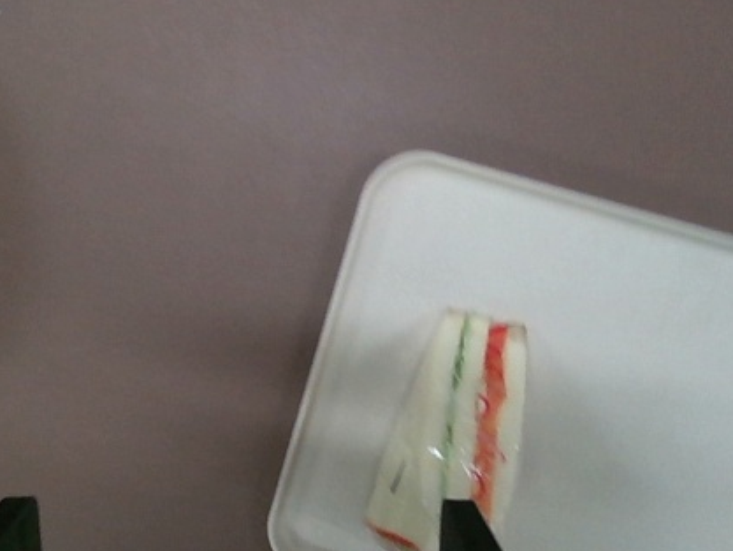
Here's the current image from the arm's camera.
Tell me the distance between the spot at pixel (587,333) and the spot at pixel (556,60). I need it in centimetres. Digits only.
15.5
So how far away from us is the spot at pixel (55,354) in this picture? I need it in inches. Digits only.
16.0
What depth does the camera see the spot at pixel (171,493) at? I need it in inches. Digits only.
16.4
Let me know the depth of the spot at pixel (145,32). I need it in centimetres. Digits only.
38.7
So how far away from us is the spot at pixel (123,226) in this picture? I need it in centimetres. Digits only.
39.9
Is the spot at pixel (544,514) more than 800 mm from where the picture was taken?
nope
